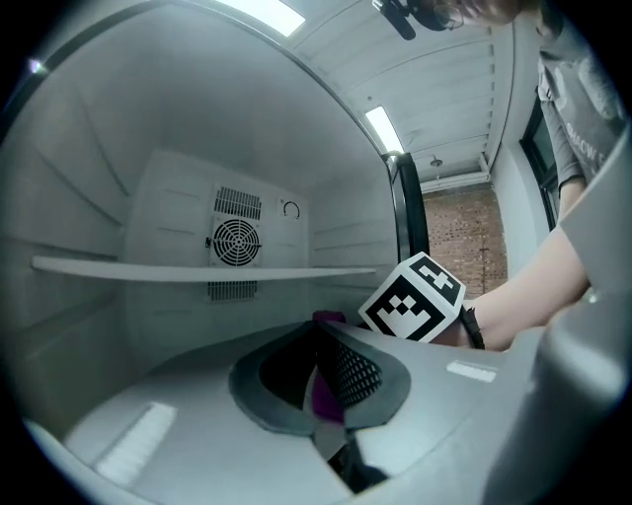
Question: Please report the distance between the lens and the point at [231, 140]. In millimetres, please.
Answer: approx. 179mm

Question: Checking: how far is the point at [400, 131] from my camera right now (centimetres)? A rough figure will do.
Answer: approx. 156cm

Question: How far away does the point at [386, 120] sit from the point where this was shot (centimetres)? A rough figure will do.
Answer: approx. 118cm

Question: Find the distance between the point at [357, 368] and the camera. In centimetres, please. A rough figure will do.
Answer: approx. 6cm

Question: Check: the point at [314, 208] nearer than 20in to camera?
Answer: yes

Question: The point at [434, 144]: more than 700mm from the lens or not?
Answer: yes

